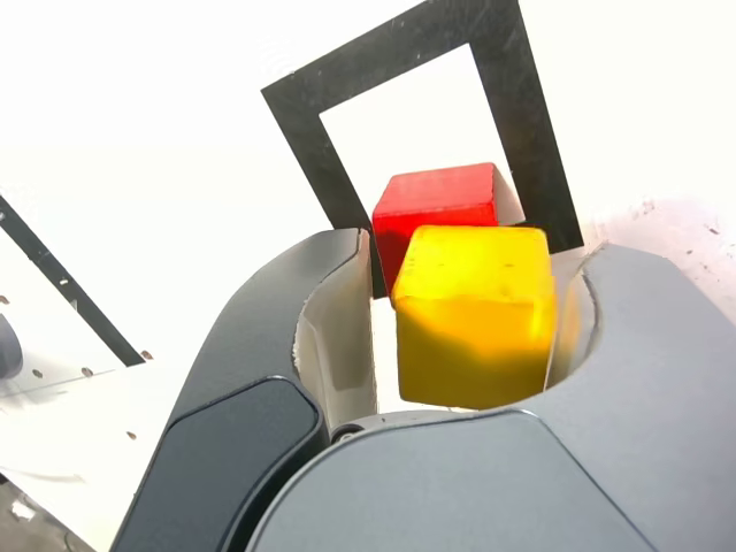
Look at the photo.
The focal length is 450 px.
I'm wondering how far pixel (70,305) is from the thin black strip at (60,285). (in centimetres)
Approximately 1.5cm.
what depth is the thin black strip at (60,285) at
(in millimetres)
I'd say 271mm.
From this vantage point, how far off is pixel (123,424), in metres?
0.341m from the camera.
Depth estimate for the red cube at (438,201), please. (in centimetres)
I'd estimate 14.5cm.
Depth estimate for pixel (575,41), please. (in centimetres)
It's 14.3cm away.
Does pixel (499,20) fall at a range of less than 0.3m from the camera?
Yes
